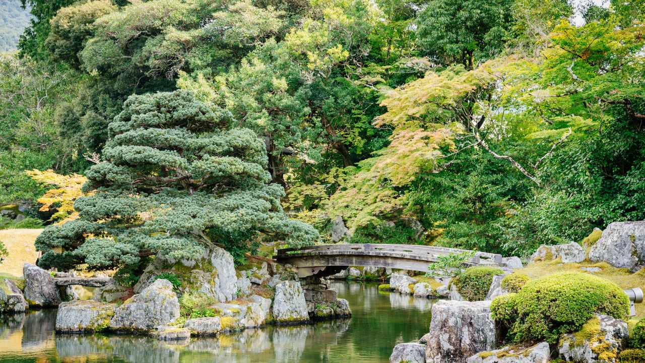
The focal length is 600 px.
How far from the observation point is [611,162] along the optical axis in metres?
17.7

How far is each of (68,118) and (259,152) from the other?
17779mm

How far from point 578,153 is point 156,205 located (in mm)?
14307

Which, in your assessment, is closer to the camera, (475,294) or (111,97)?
(475,294)

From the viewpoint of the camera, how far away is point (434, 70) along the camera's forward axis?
98.3 ft

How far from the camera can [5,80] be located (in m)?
41.8

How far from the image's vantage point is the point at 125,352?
17109 millimetres

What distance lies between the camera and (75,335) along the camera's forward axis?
1969 centimetres

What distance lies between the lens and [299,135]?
28.8 meters

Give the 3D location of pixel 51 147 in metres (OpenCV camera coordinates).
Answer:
(-17.98, -2.22, 39.44)

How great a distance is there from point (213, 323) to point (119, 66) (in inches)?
727

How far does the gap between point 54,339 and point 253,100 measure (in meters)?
13.7

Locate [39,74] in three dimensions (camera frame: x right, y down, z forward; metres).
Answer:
(-20.37, -7.71, 42.84)

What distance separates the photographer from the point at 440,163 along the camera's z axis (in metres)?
25.9

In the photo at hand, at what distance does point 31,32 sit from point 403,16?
31.0 m

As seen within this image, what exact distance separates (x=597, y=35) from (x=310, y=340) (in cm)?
1353

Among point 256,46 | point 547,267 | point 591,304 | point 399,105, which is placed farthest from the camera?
point 256,46

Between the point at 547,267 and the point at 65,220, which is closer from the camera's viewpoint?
the point at 547,267

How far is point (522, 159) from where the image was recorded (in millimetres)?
26016

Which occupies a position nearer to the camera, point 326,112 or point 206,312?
point 206,312

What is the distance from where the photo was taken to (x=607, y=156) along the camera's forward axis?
17.7m

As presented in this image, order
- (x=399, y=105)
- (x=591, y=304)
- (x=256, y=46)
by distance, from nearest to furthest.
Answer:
(x=591, y=304) < (x=399, y=105) < (x=256, y=46)

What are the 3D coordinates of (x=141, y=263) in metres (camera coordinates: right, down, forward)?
(-6.99, 3.16, 22.95)
